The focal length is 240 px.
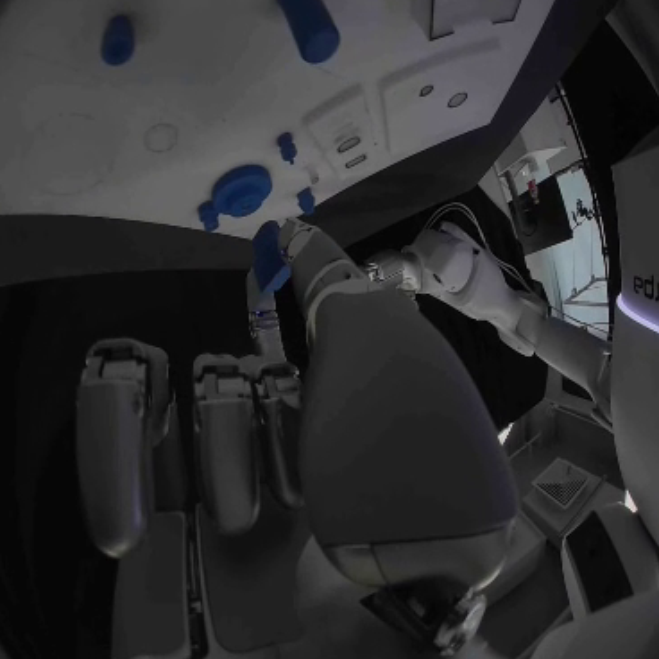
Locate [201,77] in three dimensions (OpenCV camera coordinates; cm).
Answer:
(-7.0, -11.4, 9.6)

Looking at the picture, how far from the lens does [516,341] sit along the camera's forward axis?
465 millimetres

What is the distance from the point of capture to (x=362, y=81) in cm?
14.8

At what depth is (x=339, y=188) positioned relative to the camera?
32.4cm

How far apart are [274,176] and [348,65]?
0.405 feet

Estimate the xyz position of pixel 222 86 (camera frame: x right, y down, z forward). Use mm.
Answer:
(-62, -117, 108)

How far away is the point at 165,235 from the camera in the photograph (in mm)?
226

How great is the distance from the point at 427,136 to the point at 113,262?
1.282 feet

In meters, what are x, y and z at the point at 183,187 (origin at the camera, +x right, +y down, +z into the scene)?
(-0.126, -0.100, 0.173)

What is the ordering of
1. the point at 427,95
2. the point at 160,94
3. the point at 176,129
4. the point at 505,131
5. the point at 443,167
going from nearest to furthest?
the point at 160,94
the point at 176,129
the point at 427,95
the point at 505,131
the point at 443,167

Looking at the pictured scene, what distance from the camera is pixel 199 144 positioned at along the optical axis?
141mm

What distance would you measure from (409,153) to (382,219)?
0.287 m

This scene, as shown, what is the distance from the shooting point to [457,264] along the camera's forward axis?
34.7 centimetres

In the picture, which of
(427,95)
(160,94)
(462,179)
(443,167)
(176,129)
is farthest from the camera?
(462,179)

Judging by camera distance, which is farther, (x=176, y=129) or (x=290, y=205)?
(x=290, y=205)

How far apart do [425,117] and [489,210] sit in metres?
1.378

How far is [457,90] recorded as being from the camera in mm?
170

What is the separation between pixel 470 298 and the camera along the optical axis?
0.391 m

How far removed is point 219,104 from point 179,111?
26 millimetres

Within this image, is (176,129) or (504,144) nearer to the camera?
(176,129)

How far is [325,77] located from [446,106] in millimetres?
141

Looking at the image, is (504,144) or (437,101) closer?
(437,101)

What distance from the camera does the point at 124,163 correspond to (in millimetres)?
113
